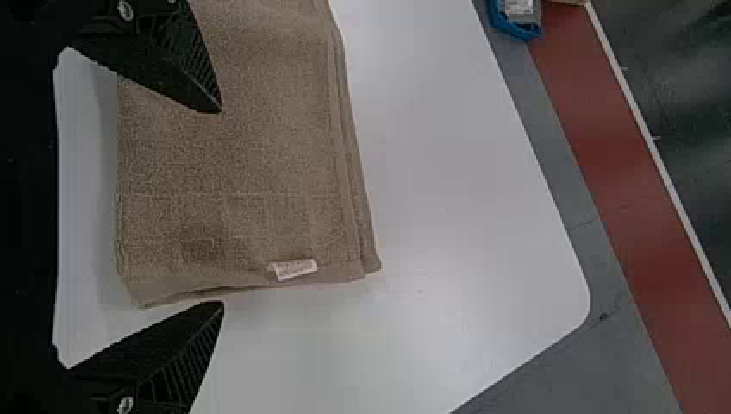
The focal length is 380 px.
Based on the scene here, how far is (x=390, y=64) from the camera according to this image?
37.4 centimetres

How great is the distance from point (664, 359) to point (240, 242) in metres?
2.351

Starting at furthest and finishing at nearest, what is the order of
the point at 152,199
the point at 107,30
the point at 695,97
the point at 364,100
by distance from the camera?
the point at 695,97 → the point at 364,100 → the point at 152,199 → the point at 107,30

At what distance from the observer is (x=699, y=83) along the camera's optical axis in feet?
10.113

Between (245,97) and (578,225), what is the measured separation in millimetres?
1894

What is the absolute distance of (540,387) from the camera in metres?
1.431

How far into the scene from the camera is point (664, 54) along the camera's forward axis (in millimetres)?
2941

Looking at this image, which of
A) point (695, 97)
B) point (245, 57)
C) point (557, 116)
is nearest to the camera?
point (245, 57)

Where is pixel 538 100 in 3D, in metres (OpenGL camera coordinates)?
(0.875, 0.545, -1.944)

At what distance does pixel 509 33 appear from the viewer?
1949 millimetres

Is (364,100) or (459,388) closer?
(459,388)

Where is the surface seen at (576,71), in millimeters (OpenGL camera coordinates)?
(1233, 803, -2229)

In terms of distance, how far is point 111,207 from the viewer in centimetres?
22.8

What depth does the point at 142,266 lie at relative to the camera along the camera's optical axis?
22.3cm

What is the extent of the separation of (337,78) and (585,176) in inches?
78.49

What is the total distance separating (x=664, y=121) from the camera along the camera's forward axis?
2.614 meters

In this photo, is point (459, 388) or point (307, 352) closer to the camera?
point (307, 352)

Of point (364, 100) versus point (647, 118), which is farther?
point (647, 118)

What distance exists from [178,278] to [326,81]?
19.3 cm

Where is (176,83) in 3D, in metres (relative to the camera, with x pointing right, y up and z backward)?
(-0.081, 0.051, -0.155)

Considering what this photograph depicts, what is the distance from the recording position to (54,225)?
0.319ft

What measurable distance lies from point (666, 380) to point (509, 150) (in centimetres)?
210.2

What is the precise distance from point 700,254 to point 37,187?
3.082 meters
